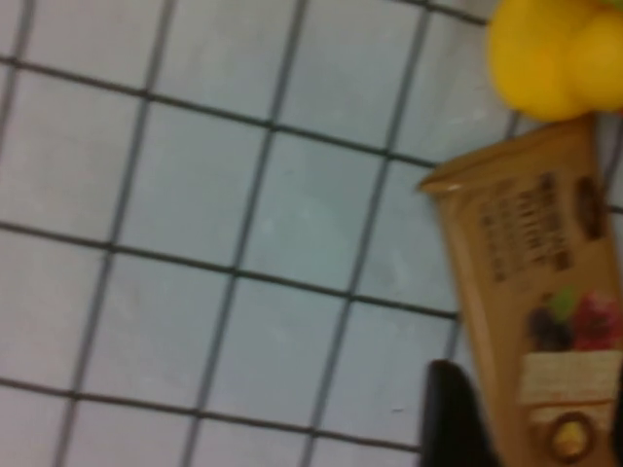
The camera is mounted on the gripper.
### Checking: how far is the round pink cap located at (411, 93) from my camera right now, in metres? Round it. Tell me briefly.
I don't see any round pink cap in this image.

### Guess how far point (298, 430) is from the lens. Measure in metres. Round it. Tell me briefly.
From the viewpoint of this photo, point (298, 430) is 0.21 m away.

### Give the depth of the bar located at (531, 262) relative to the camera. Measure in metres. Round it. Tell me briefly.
From where the picture was taken, the bar located at (531, 262) is about 0.21 m away.

